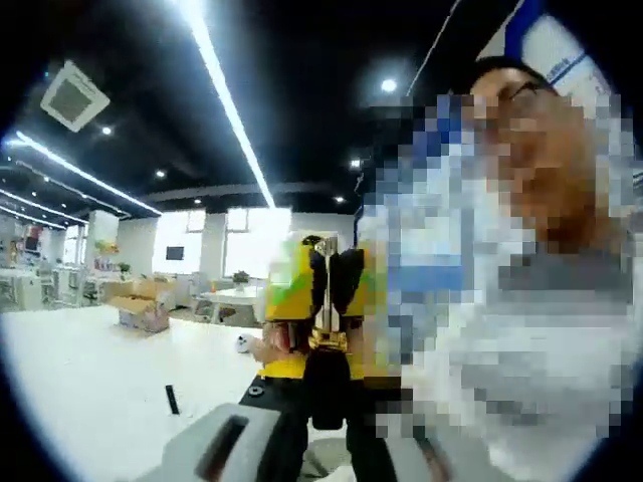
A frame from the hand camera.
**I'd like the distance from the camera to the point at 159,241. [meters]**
Estimated at 4.378 meters.

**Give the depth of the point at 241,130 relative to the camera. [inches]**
Maybe 79.1 inches.

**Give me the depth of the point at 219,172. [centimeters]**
343.1 centimeters.

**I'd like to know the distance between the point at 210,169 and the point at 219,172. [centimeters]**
I'd say 19.8 centimeters.

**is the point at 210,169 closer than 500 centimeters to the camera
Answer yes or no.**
yes

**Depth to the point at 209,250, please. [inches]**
Somewhere near 180.1 inches.

